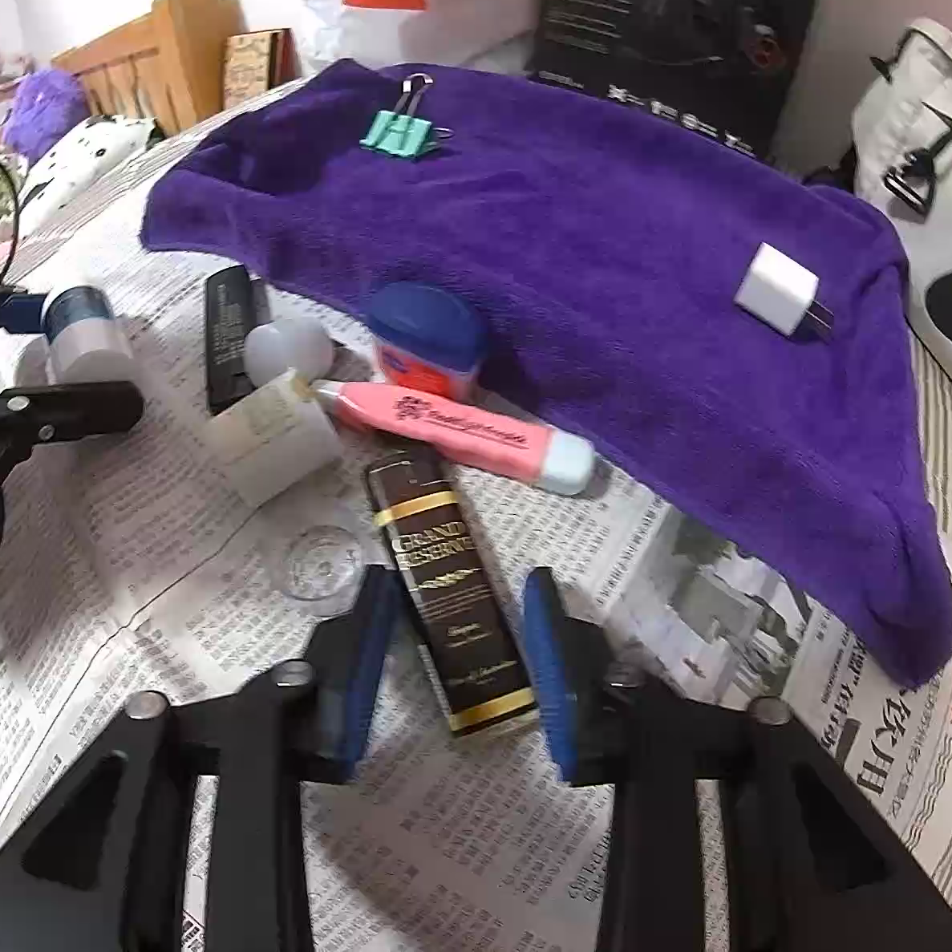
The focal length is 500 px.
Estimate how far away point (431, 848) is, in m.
0.089
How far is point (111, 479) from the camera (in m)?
0.140
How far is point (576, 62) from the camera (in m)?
0.300
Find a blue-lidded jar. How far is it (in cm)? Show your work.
Location: (429, 338)
Opposite edges: (366, 322), (483, 353)
Apparent size = sqrt((483 - 366)**2 + (353 - 322)**2) = 121 px
True size ~ 3.5 cm
Depth = focal length * true size / apparent size = 500 * 3.5 / 121 = 14.5 cm
